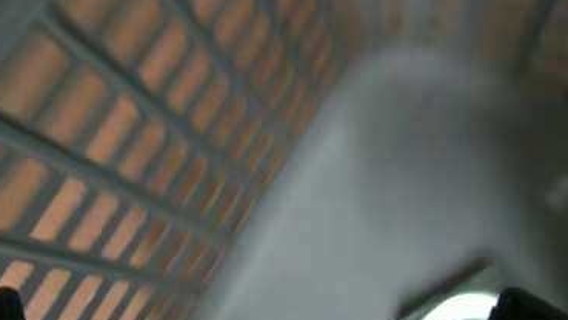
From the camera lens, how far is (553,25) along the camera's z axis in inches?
10.40

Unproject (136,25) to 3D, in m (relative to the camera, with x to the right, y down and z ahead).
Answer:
(-0.053, -0.049, 0.175)

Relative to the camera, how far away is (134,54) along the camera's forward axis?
180mm

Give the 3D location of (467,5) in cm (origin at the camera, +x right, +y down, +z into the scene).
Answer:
(10.3, -8.7, 28.4)

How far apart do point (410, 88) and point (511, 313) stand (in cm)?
25.0

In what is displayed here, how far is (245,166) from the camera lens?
0.930ft

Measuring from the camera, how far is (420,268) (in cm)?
29.6

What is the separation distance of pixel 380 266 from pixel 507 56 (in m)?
0.15

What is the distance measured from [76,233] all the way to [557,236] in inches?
9.78

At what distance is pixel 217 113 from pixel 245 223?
9.9cm

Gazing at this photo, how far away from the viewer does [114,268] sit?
0.743ft

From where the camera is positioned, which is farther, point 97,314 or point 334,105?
point 334,105

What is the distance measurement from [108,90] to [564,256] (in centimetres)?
25.0

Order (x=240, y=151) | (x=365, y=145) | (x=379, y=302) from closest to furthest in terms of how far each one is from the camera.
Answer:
1. (x=240, y=151)
2. (x=379, y=302)
3. (x=365, y=145)

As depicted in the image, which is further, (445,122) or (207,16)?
(445,122)

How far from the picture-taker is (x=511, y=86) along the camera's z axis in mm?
310

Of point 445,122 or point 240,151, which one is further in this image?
point 445,122

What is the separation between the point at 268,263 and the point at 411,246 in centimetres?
8.8

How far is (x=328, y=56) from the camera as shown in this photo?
30.6 cm

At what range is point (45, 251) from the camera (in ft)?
0.61

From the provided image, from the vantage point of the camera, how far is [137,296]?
25.2 cm

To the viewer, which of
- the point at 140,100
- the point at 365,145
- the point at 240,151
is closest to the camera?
the point at 140,100

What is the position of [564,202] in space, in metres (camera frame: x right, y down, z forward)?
(0.155, 0.023, 0.287)
